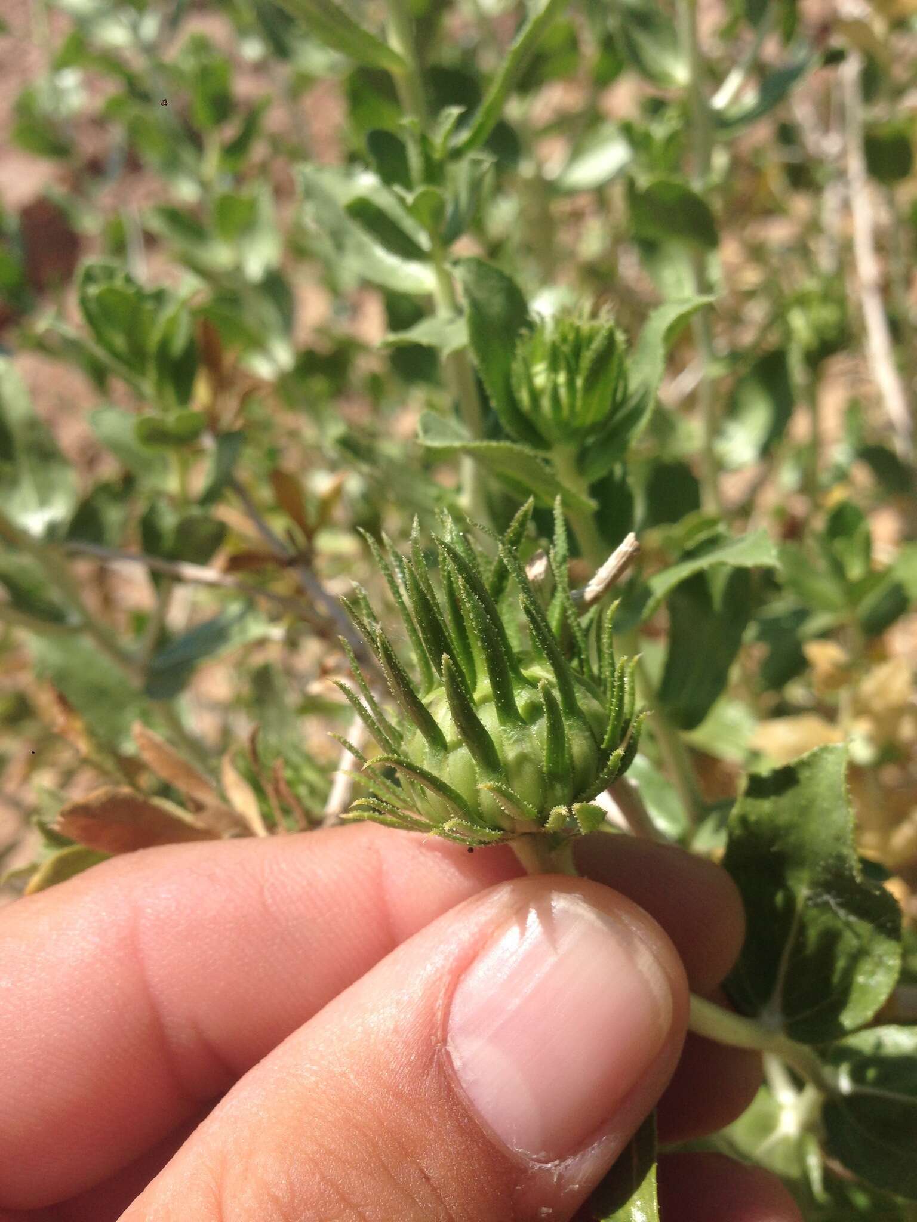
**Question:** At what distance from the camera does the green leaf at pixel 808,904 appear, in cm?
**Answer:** roughly 12.5 cm

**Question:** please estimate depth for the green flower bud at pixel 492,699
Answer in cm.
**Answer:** roughly 10.3 cm

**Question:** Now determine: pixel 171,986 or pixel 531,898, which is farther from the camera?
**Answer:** pixel 171,986

